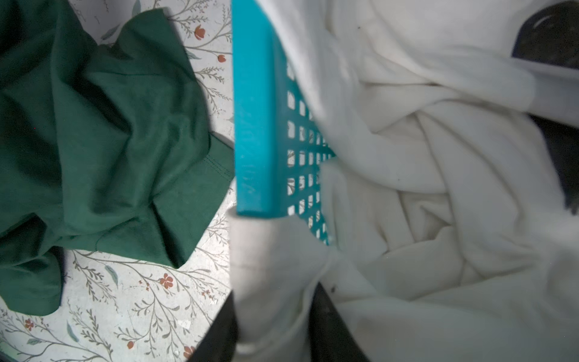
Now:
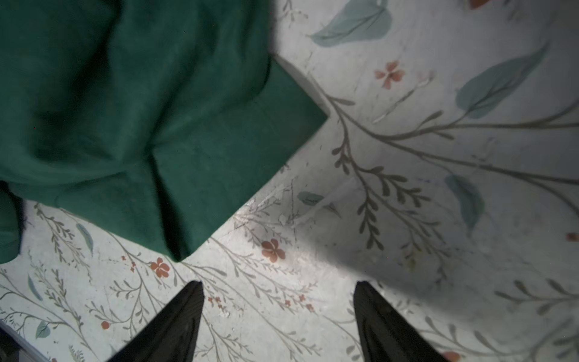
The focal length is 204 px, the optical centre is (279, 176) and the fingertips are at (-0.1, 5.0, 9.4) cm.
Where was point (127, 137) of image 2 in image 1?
[139, 192]
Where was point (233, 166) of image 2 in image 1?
[202, 197]
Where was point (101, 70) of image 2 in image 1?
[122, 161]
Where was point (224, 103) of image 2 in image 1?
[189, 163]
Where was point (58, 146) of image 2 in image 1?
[103, 204]
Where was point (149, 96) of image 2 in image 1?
[148, 169]
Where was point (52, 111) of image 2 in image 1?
[102, 186]
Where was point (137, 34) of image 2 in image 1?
[140, 141]
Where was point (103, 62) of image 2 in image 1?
[123, 157]
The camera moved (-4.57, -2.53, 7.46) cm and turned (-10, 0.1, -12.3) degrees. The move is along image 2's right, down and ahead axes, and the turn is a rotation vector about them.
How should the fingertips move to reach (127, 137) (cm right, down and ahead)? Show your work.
In image 1: (139, 192)
Lens distortion: small
Corrected for the turn = (139, 192) rotated by (10, -0.1, 12.3) degrees = (140, 126)
Shift in x = 140 - 127 = 13 px
Pixels from centre = 140 - 279 = -139 px
Depth = (focal length * move right - pixels from centre * move ahead) / shift = (204 * (-4.57) - (-139) * 7.46) / 13 = (-932.28 - (-1036.94)) / 13 = 104.66 / 13 = 8.1 cm
Right of the camera = (x - centre x) * depth / focal length = (127 - 279) * 8.1 / 204 = -6.0 cm
Down from the camera = (y - centre y) * depth / focal length = (137 - 176) * 8.1 / 204 = -1.5 cm
From the fingertips = (right, down, depth) - fingertips = (-6.0, -1.5, 8.1) - (-0.1, 5.0, 9.4) = (-5.9, -6.5, -1.3) cm
Is that point where the fingertips would close? no
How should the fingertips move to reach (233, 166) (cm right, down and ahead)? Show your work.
In image 1: (202, 197)
Lens distortion: small
Corrected for the turn = (202, 197) rotated by (10, -0.1, 12.3) degrees = (202, 145)
Shift in x = 202 - 233 = -31 px
Pixels from centre = 202 - 279 = -77 px
Depth = (focal length * move right - pixels from centre * move ahead) / shift = (204 * (-4.57) - (-77) * 7.46) / (-31) = (-932.28 - (-574.42)) / (-31) = -357.86 / (-31) = 11.5 cm
Right of the camera = (x - centre x) * depth / focal length = (233 - 279) * 11.5 / 204 = -2.6 cm
Down from the camera = (y - centre y) * depth / focal length = (166 - 176) * 11.5 / 204 = -0.6 cm
From the fingertips = (right, down, depth) - fingertips = (-2.6, -0.6, 11.5) - (-0.1, 5.0, 9.4) = (-2.5, -5.6, 2.1) cm
Is that point where the fingertips would close? no
